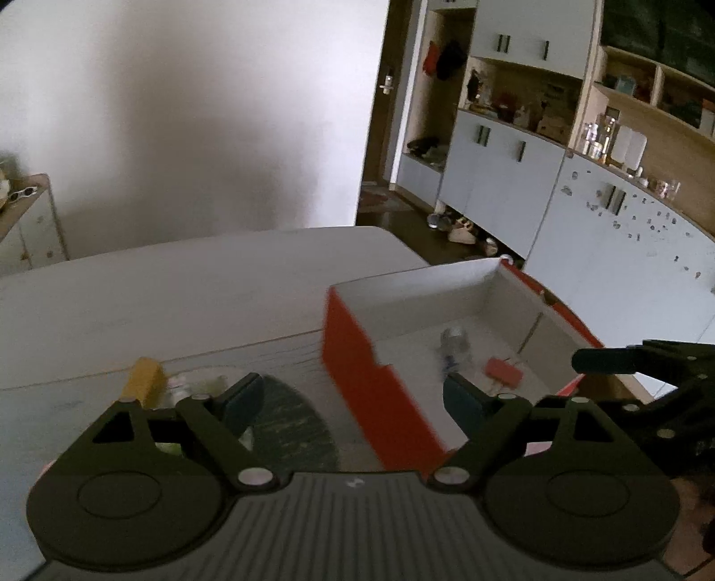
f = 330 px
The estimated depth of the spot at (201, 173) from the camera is 3 feet.
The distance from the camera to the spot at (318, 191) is 4 feet.
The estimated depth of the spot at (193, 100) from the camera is 3 feet.
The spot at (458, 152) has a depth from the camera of 7 feet.
